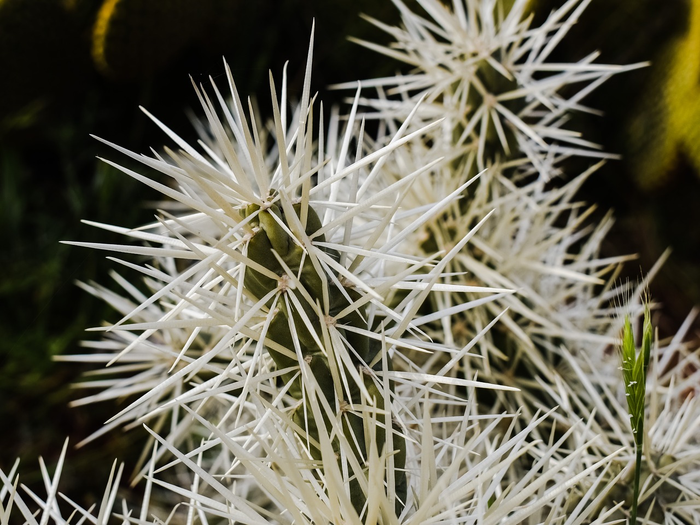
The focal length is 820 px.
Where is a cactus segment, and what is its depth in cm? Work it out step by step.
Pixel: (312, 333)
Opposite edges: (262, 205), (396, 512)
Size in the image = √((396 − 262)² + (512 − 205)²) = 335 px
True size ≈ 7.5 cm
Distance from the camera = focal length × true size / size in the image = 820 × 7.5 / 335 = 18.4 cm
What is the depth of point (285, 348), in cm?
18.3
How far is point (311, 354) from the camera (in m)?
0.187
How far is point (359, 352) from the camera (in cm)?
19.2
